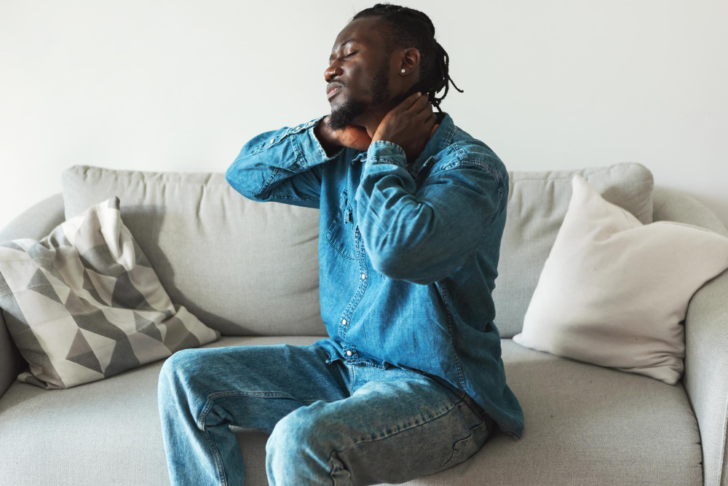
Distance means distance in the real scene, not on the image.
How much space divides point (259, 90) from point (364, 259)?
1.07m

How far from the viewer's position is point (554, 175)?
71.0 inches

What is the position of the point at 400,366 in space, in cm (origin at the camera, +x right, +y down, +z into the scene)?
(7, 25, 121)

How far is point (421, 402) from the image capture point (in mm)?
1092

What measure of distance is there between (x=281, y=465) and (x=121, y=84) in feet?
5.50

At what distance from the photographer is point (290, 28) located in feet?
6.70

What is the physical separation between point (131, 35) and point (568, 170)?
154 centimetres

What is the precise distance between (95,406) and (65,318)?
0.87 ft

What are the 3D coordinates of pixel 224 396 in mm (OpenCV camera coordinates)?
(-262, 289, 1142)

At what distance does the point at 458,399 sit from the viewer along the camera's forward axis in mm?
1152

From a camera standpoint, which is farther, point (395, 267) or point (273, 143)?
point (273, 143)

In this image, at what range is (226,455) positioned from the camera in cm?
114

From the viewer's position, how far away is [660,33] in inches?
73.5

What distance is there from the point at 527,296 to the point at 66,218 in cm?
145

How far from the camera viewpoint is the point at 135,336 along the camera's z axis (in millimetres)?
1617

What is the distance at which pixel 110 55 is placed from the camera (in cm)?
214

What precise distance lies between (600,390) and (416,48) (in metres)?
0.87

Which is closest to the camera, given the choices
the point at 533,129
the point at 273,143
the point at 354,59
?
the point at 354,59

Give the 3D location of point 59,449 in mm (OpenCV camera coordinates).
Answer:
(-663, 448, 1320)

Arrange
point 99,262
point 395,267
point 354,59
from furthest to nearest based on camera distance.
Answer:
point 99,262 > point 354,59 > point 395,267

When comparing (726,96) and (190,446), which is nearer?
(190,446)

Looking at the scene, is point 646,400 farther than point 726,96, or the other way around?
point 726,96

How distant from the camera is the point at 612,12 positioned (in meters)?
1.88
